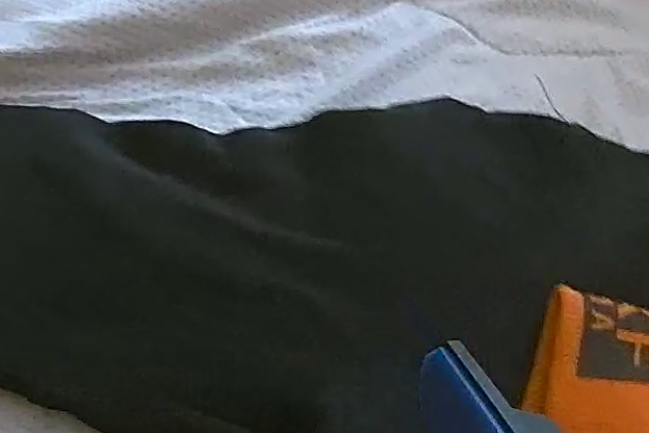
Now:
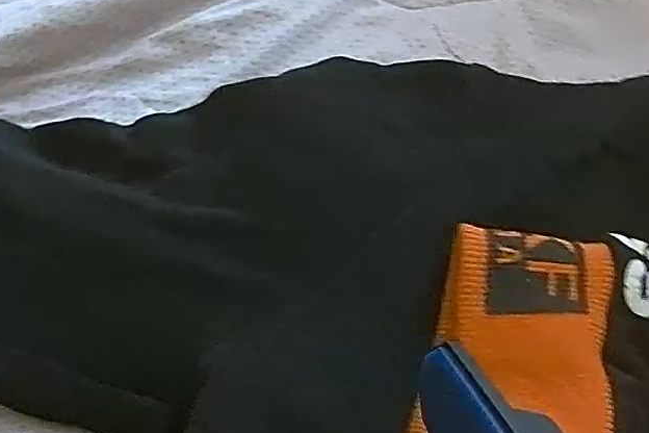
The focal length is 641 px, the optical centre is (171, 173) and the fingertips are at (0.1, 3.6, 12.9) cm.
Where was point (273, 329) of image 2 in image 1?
[381, 373]
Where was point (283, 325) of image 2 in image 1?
[391, 369]
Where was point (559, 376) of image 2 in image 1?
out of view
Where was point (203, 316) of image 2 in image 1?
[304, 350]
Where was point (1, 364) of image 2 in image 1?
[83, 379]
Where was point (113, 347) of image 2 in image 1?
[214, 375]
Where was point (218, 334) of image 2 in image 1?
[322, 370]
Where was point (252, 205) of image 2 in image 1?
[353, 238]
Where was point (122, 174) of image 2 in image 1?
[215, 187]
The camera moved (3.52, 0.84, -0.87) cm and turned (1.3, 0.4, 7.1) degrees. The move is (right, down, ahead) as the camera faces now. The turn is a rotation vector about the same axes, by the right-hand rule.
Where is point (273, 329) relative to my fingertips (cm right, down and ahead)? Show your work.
Same point in image 1: (381, 373)
Lens distortion: too large to triangulate
Depth by eye ≈ 16.8 cm
Right of the camera ≈ 2.8 cm
Down from the camera ≈ 4.2 cm
Offset = (right, down, depth) - fingertips = (2.8, 4.2, 16.8) - (0.1, 3.6, 12.9) = (2.7, 0.6, 3.9) cm
Would the fingertips close on that exact spot? no
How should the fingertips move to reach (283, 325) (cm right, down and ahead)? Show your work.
Same point in image 1: (391, 369)
Lens distortion: too large to triangulate
Depth by eye ≈ 16.9 cm
Right of the camera ≈ 3.1 cm
Down from the camera ≈ 4.1 cm
Offset = (right, down, depth) - fingertips = (3.1, 4.1, 16.9) - (0.1, 3.6, 12.9) = (3.0, 0.5, 4.0) cm
Would the fingertips close on that exact spot? no
